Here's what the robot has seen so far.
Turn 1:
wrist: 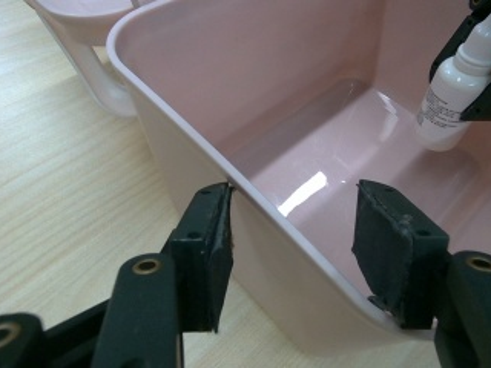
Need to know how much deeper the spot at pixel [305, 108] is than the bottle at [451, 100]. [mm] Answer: 99 mm
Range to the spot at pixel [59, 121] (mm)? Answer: 273 mm
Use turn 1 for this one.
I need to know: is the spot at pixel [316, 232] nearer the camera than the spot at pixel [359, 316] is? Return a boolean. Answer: false
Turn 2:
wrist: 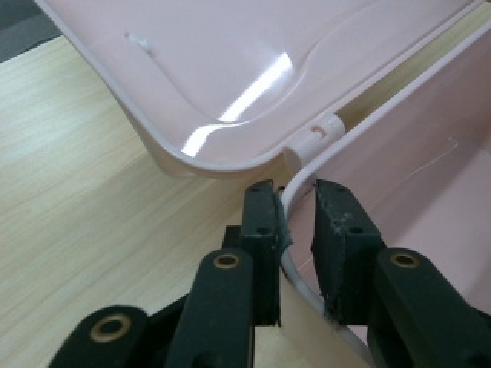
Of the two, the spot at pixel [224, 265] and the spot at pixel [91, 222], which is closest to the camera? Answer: the spot at pixel [224, 265]
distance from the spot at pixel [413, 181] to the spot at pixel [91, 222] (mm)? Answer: 225 mm
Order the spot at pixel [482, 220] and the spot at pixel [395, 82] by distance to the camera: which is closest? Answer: the spot at pixel [482, 220]
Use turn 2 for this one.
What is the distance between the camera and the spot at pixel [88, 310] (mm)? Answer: 204 mm
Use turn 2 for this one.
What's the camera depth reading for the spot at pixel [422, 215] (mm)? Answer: 217 mm
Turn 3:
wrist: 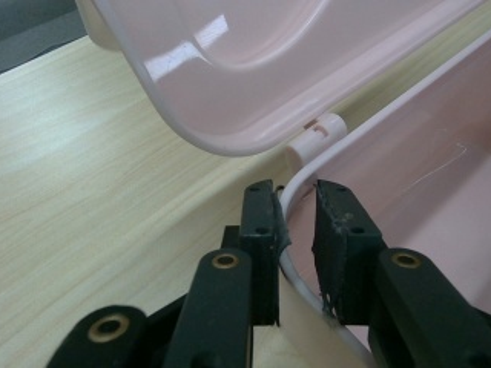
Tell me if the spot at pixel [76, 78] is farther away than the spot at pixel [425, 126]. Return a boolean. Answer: true
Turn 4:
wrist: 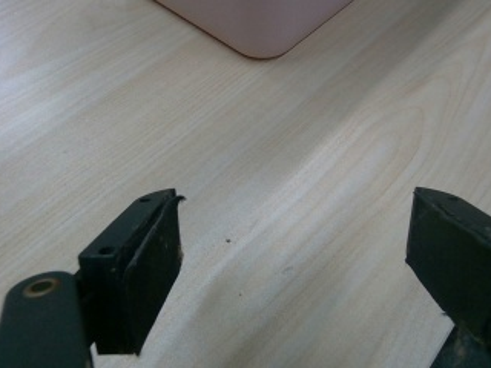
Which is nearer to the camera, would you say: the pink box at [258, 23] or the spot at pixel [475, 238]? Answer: the spot at pixel [475, 238]
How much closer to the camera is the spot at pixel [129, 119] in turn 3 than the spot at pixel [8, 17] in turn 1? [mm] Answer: 59 mm
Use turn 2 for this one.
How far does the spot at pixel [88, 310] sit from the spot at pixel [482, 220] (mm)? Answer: 259 mm
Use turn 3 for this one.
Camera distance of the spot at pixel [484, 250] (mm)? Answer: 202 mm
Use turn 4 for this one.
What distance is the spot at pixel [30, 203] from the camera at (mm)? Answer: 151 mm
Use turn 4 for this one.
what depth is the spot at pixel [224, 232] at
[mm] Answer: 139 mm
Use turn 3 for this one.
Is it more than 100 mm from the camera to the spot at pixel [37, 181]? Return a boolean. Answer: true
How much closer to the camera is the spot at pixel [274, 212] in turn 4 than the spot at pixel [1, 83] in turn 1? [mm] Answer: 151 mm
